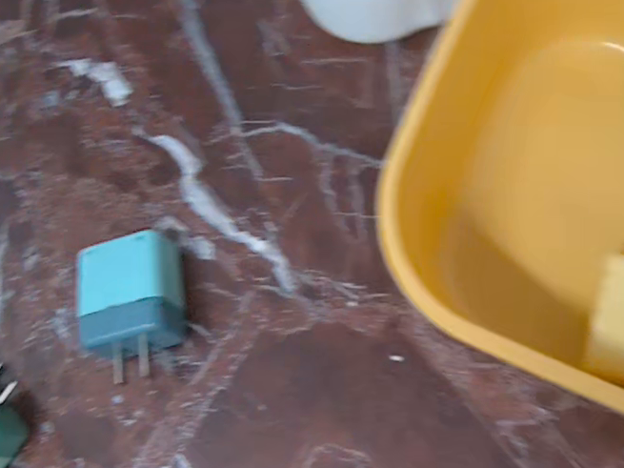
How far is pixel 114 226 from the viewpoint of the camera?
0.33 m

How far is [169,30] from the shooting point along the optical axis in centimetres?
36.7

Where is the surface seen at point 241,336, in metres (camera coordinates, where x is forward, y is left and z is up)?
(0.291, 0.031, -0.045)

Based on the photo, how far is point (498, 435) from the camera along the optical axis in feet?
0.80

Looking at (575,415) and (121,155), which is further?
(121,155)

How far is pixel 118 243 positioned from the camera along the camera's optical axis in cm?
29.8

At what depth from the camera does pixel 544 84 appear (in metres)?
0.28

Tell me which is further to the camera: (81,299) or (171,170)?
(171,170)

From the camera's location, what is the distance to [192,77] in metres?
0.35

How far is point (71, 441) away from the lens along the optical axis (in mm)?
298

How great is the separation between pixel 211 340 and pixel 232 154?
8.8cm

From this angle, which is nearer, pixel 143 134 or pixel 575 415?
pixel 575 415

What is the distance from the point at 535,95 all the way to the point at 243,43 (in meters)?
0.15

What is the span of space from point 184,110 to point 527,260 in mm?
189

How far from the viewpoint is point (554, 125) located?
0.28 meters

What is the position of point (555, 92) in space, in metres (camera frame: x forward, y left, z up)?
(0.281, -0.107, 0.056)

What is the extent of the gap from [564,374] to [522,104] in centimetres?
13.7
